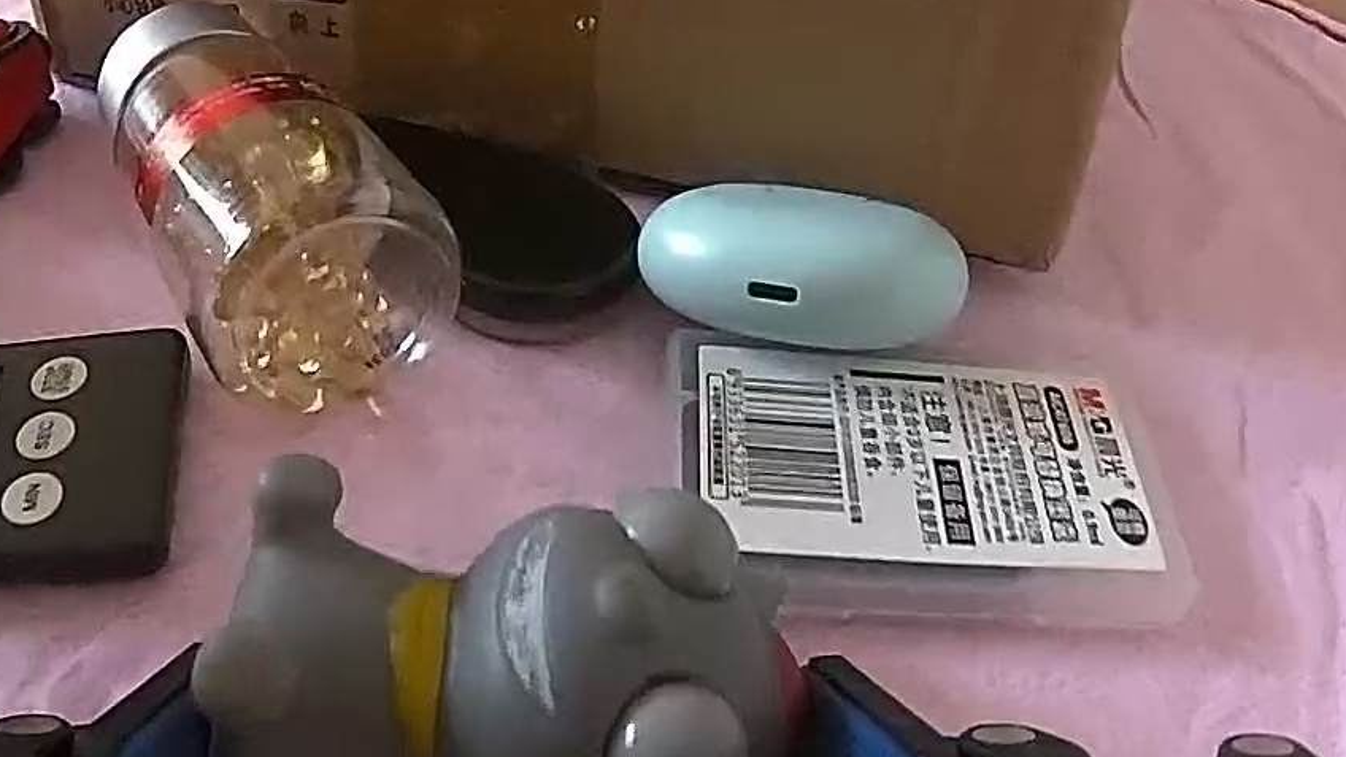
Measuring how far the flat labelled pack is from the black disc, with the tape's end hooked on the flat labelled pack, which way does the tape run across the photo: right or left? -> Left.
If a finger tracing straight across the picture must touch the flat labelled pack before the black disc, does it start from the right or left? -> Right.
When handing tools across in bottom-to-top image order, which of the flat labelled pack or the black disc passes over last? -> The black disc.
